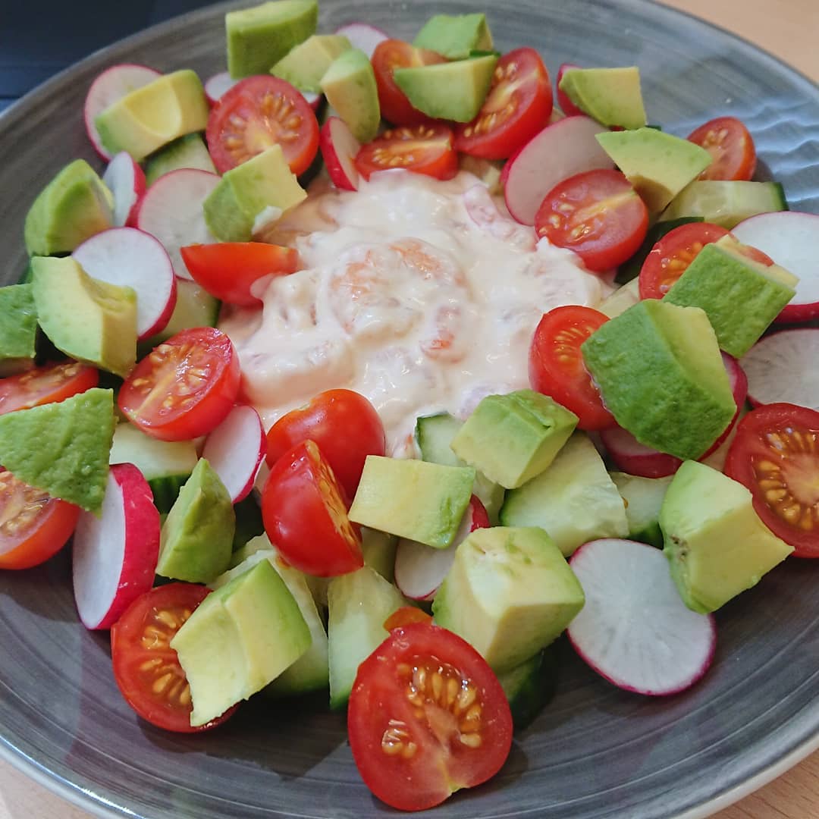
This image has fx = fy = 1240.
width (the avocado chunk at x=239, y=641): 0.02 m
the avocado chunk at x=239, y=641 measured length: 0.03 m
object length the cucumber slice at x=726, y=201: 0.03 m
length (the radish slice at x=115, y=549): 0.03 m
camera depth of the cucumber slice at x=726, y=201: 0.27 m
